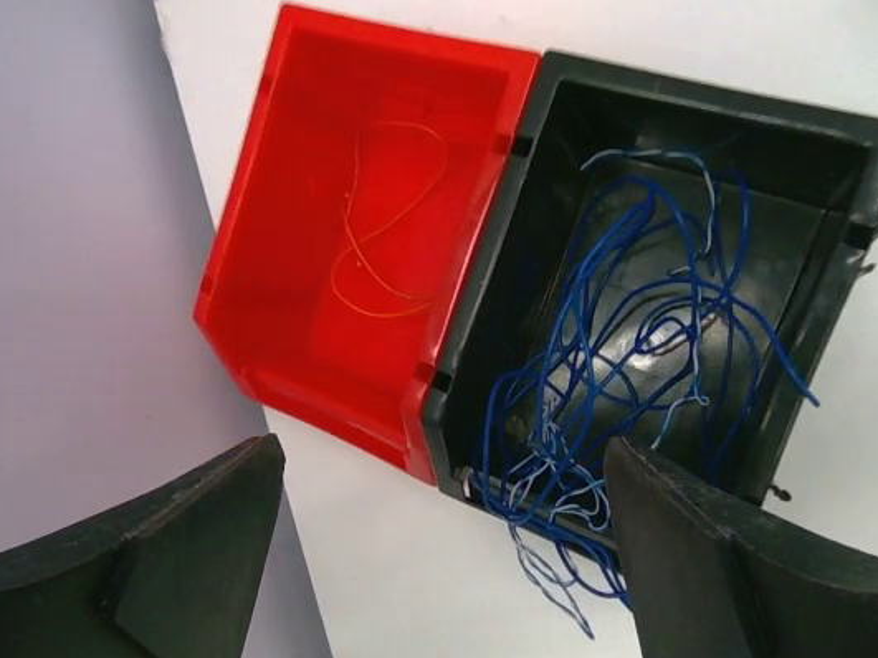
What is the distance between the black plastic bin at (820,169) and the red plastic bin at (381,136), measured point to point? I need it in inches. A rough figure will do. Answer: 8 in
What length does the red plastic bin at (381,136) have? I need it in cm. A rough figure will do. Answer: 18 cm
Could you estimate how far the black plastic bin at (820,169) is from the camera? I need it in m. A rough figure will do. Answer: 0.22 m
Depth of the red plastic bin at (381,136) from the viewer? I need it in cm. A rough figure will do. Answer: 34 cm
